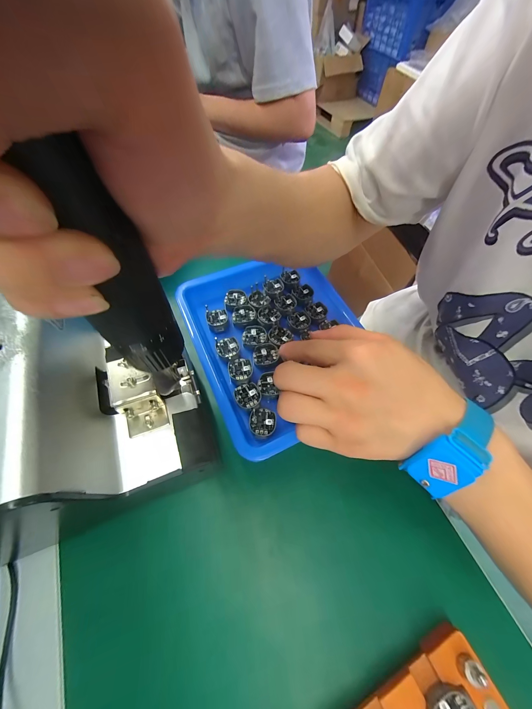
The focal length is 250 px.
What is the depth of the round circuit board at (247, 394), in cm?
25.0
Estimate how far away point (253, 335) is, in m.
0.280
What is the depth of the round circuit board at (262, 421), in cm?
23.7
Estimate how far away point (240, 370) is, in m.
0.261
